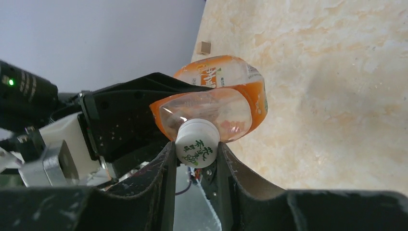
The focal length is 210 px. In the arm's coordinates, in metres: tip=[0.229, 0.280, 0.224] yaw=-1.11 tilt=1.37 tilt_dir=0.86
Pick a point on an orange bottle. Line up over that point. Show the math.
Orange bottle: pixel (216, 96)
Where the gripper would land: (356, 155)
Gap right in the picture ~ -0.005 m
Gap up in the picture ~ 0.043 m
Picture right, in the arm's axes = (cos(yaw), sin(yaw)) = (cos(-1.11), sin(-1.11)) = (0.445, -0.896)
Picture up, in the arm's axes = (-sin(yaw), cos(yaw)) = (0.896, 0.445)
Move = gap right * picture right + gap up * picture up = -0.005 * (0.445, -0.896) + 0.043 * (0.896, 0.445) = (0.036, 0.024) m
New position = tip + move = (0.229, 0.280) + (0.036, 0.024) = (0.265, 0.304) m
Distance to move = sqrt(0.036**2 + 0.024**2) = 0.043 m
Lined up before moving (within 0.02 m)? 0.043 >= 0.02, so no
